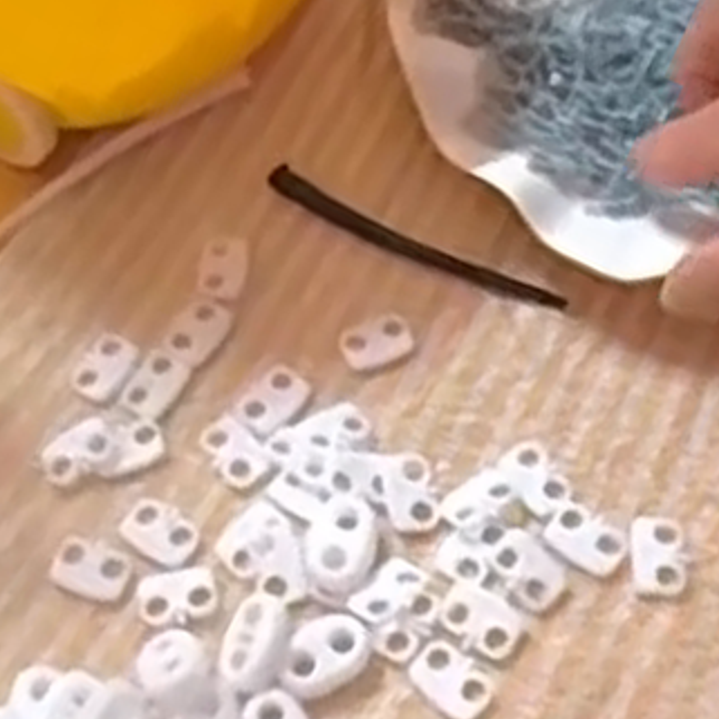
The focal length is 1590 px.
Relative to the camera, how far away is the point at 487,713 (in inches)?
14.35

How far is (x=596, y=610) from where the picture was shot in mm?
375

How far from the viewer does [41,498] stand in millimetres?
391

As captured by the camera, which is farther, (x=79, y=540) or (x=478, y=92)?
(x=478, y=92)

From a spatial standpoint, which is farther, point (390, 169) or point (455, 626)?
point (390, 169)

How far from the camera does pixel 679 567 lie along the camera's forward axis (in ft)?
1.239

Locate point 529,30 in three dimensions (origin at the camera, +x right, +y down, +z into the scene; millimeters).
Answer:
(47, -91, 436)

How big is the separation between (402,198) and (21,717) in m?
0.165

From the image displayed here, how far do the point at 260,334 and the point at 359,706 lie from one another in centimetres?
9.7

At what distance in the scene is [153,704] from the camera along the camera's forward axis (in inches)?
14.14

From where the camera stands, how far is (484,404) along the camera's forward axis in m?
0.402

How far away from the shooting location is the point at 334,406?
15.66 inches

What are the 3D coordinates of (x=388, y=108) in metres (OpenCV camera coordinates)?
(0.008, -0.070, 0.443)

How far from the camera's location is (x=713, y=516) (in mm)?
386

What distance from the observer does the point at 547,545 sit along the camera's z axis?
0.381 metres

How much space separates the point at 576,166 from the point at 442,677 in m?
0.135

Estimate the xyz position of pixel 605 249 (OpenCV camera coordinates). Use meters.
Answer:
(0.061, -0.028, 0.399)

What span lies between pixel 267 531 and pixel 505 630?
60 millimetres

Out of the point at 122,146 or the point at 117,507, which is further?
the point at 122,146

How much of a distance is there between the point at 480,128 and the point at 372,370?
0.071 meters

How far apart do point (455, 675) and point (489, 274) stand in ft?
0.346
